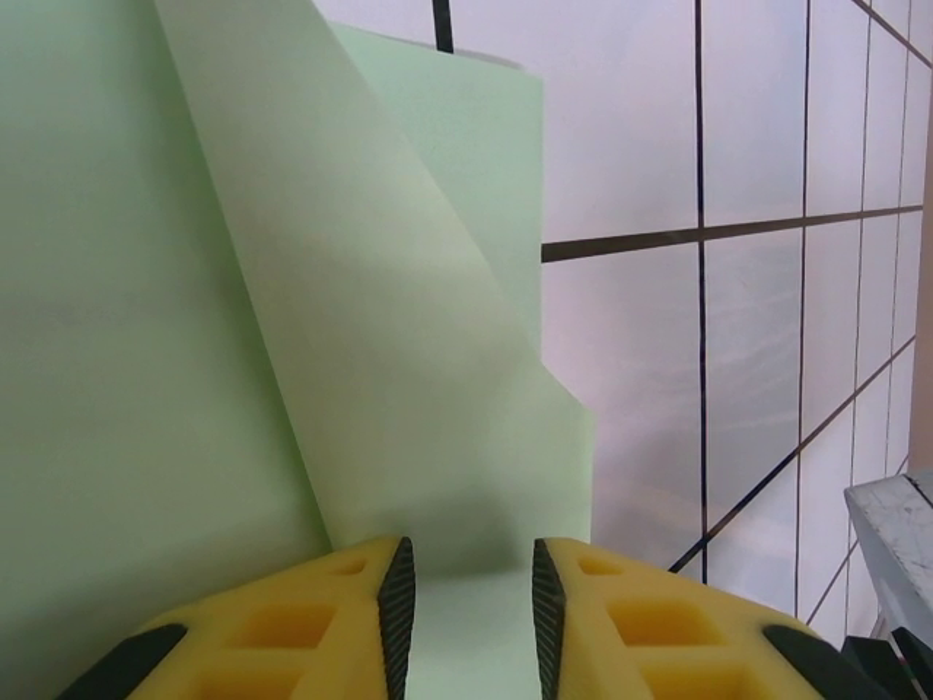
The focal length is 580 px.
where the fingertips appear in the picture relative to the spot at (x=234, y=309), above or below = below
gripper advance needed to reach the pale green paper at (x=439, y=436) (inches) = 0.6
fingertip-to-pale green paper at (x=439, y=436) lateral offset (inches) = 0.2 left
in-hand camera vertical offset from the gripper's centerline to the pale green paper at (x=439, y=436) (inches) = 0.6 up
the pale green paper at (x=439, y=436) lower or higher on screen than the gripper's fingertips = higher
